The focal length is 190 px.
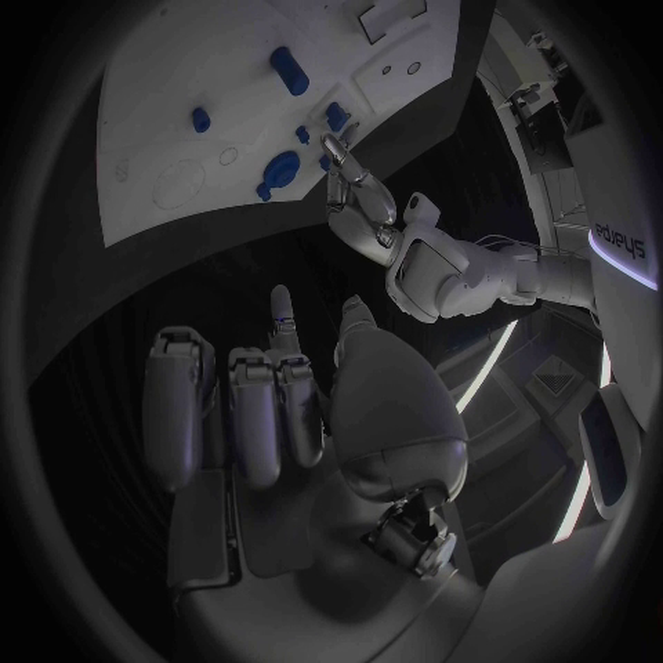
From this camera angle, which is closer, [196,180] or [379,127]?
[196,180]

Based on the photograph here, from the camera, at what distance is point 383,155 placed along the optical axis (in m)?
0.402

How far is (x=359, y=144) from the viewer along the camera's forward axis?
300 millimetres

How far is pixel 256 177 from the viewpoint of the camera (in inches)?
8.94

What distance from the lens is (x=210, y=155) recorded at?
139mm

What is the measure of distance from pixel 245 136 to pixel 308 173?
0.199m

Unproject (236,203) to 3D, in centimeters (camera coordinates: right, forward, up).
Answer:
(-14.6, 25.1, 16.6)

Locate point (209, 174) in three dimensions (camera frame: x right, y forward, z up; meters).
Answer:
(-0.138, 0.160, 0.147)

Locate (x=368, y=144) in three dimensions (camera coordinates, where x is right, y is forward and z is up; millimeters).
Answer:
(88, 314, 321)

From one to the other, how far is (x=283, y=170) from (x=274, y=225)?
0.240 m

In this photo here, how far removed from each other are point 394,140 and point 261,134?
0.353 metres

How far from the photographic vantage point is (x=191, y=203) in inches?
6.96

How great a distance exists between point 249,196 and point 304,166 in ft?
0.352

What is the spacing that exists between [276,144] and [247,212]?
0.471 feet

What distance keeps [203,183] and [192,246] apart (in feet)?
0.447

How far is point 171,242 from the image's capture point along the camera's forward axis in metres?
0.210

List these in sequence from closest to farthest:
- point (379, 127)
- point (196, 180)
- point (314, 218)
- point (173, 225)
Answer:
point (196, 180), point (173, 225), point (379, 127), point (314, 218)

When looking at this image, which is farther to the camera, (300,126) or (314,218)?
(314,218)

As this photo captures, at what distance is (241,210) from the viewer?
0.931ft

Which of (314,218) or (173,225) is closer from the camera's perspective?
(173,225)

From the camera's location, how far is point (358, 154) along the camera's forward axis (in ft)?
1.113

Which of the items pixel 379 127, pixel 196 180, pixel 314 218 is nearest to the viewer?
pixel 196 180

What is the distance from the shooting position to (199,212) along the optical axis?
0.202m
